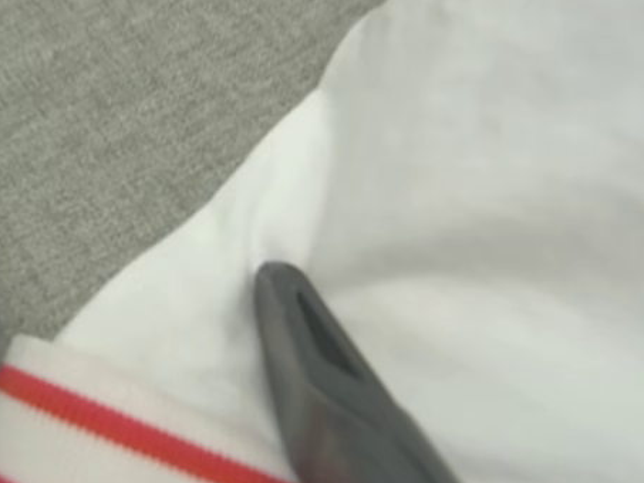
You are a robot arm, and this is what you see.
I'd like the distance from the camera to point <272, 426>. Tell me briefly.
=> Roughly 9.5 centimetres from the viewpoint.
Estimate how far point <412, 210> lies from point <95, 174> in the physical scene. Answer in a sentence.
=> My estimate is 4.9 centimetres.
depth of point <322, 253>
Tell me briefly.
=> 10.8 centimetres from the camera.
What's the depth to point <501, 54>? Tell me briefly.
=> 12.4 centimetres from the camera.
